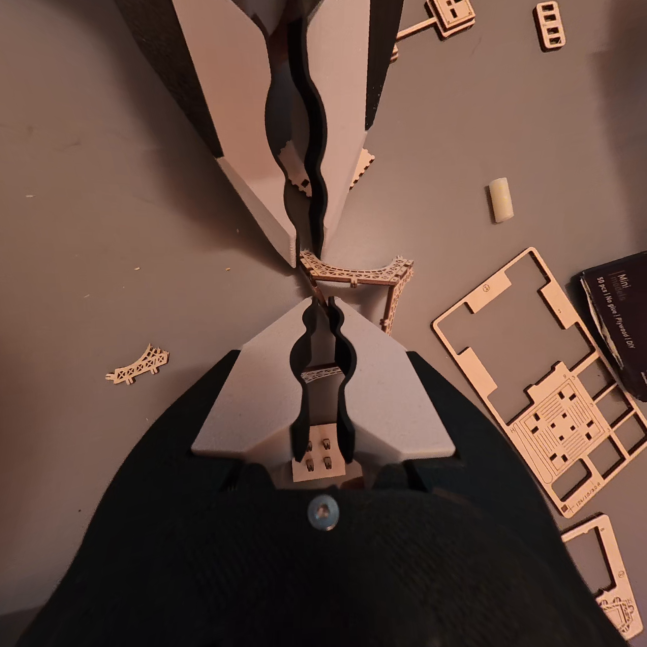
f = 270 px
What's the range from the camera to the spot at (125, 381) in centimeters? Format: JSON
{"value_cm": 15.2}
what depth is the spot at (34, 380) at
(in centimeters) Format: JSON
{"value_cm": 14.5}
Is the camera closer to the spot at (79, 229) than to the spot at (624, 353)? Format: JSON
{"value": true}
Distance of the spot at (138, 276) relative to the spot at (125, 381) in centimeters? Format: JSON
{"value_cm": 5.9}
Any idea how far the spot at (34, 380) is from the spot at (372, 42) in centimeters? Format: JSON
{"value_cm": 22.4}
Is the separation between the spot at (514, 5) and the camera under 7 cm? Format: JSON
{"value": false}
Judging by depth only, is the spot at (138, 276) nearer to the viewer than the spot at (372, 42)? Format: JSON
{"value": false}
